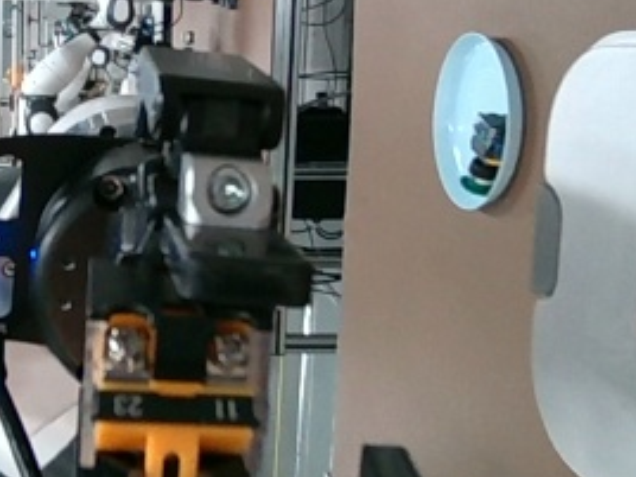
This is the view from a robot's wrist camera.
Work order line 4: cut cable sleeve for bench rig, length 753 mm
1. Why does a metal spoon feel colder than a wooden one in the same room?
Metal conducts heat away from your hand faster than wood does.
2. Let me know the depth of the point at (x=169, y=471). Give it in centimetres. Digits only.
21.0
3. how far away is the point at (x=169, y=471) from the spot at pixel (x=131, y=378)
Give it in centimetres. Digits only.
2.3
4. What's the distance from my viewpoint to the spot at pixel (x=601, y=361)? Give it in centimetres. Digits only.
50.7
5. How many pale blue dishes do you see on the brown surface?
One.
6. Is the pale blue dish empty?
No, it has small items in it.
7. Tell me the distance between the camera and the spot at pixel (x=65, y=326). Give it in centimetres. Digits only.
27.4
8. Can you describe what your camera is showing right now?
A black and orange mechanical assembly with metal screws fills much of the left side, with a white robot arm and some metal framing behind it. On the right is a brown surface holding a pale blue oval dish with a few small dark items in it, next to a large white object with a grey part on its edge.
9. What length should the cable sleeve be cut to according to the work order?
753 mm
